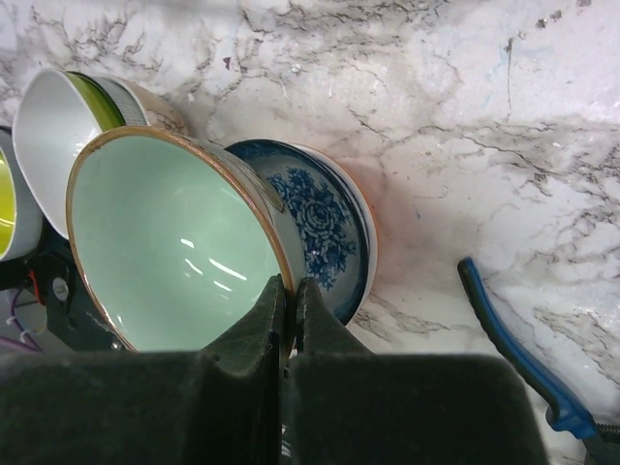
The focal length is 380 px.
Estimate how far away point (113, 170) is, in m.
0.160
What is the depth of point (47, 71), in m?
0.235
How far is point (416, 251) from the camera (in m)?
0.246
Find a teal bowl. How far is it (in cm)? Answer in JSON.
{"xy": [179, 234], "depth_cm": 19.1}
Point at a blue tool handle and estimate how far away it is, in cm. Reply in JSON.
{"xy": [567, 414], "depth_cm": 20.2}
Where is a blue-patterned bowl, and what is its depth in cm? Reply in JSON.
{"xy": [325, 215], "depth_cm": 18.1}
